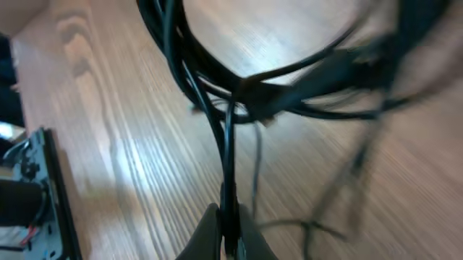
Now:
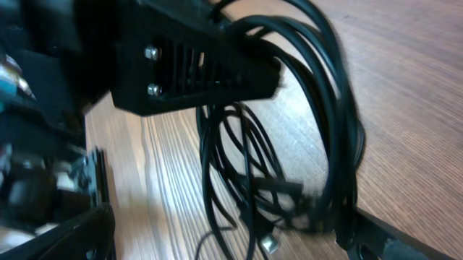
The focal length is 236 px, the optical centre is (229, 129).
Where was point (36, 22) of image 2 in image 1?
moved
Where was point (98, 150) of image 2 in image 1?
[44, 130]
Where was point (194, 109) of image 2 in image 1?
[168, 83]
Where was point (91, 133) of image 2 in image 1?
[32, 112]
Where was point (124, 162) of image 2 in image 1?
[81, 144]
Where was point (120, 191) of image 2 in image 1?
[79, 177]
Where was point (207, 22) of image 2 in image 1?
moved
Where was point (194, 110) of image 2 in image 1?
[169, 84]
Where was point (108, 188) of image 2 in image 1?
[63, 174]
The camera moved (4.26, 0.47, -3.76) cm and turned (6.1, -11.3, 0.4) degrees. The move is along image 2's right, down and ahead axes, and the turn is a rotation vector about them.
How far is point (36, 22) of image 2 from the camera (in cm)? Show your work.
Same point in image 1: it moved, so can't triangulate
Depth by eye ≈ 7.6 cm
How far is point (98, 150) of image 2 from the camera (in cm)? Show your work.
Same point in image 1: (44, 130)
Lens distortion: small
With the camera's turn undone = (44, 130) rotated by (-6.1, 11.3, -0.4) degrees = (109, 155)
Shift in x = 109 − 98 = 11 px
Pixels from centre = 109 − 229 = -120 px
Depth = (focal length × move right − pixels from centre × move ahead) ÷ shift = (236 × 4.26 − (-120) × (-3.76)) ÷ 11 = (1005.36 − 451.2) ÷ 11 = 554.16 ÷ 11 = 50.4 cm
